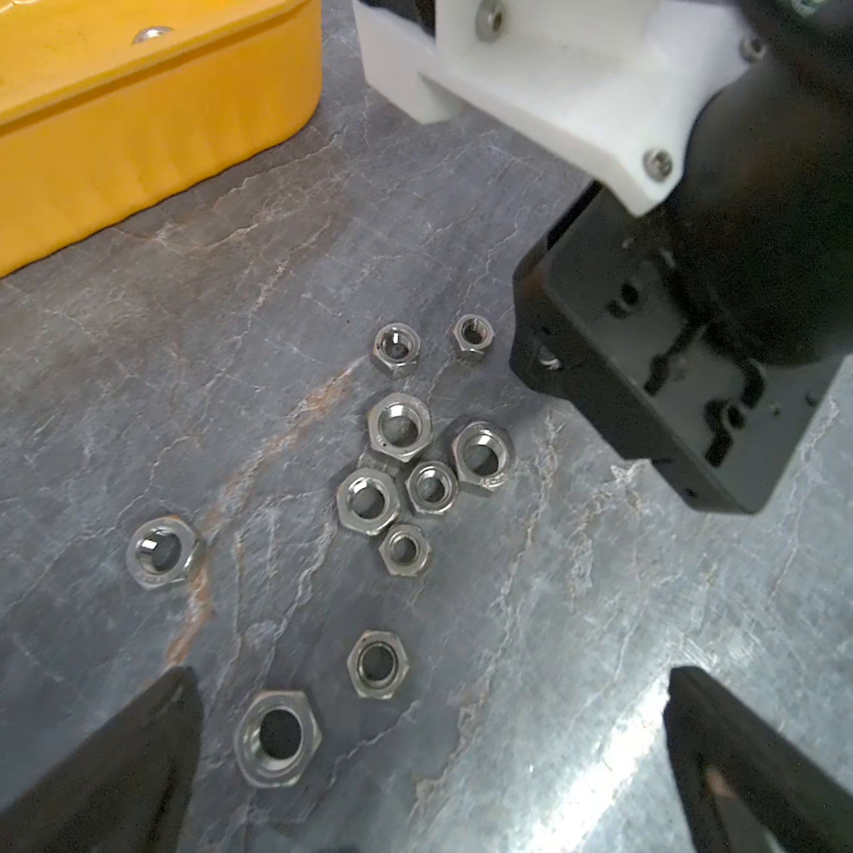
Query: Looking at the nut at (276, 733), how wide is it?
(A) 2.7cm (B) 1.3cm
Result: A
